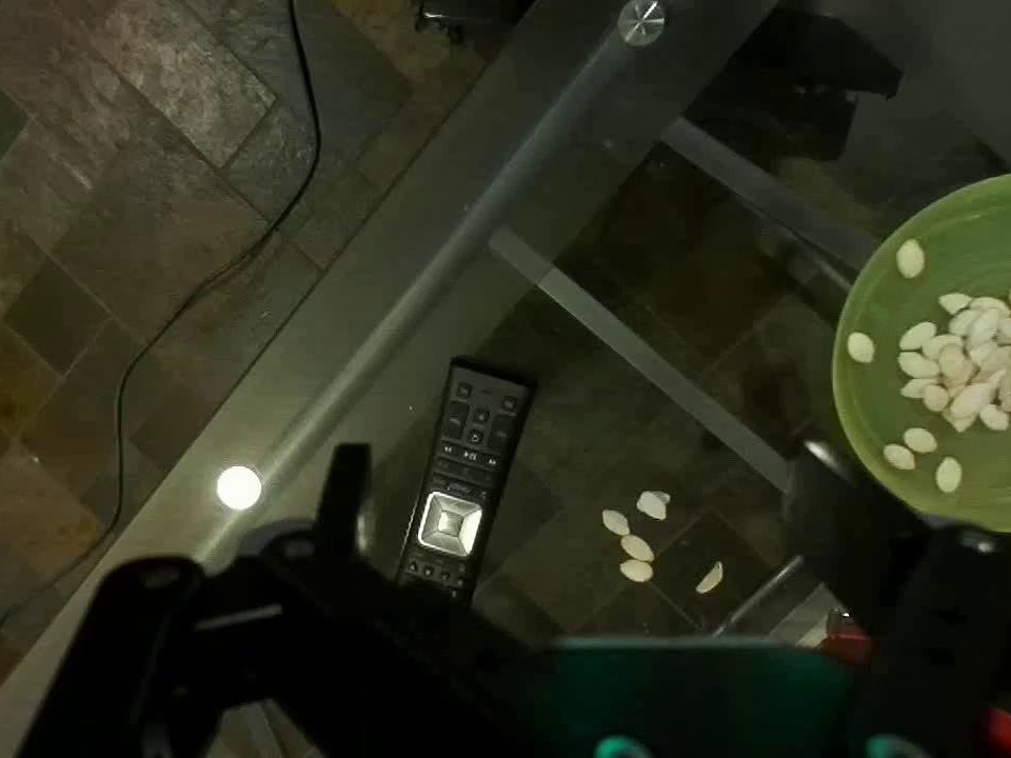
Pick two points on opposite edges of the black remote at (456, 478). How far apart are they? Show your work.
Actual span ~ 4.6 cm
Opposite edges: (425, 469), (501, 492)
Span in the image = sqrt((501 - 425)**2 + (492 - 469)**2) = 79 px
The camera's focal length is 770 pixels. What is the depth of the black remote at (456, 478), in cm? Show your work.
Distance from the camera = focal length * actual span / span in the image = 770 * 4.6 / 79 = 44.8 cm
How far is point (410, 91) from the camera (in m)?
1.179
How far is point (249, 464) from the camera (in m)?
0.512
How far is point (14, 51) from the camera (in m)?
1.269
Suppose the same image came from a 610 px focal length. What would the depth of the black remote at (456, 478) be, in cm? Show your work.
Distance from the camera = focal length * actual span / span in the image = 610 * 4.6 / 79 = 35.5 cm
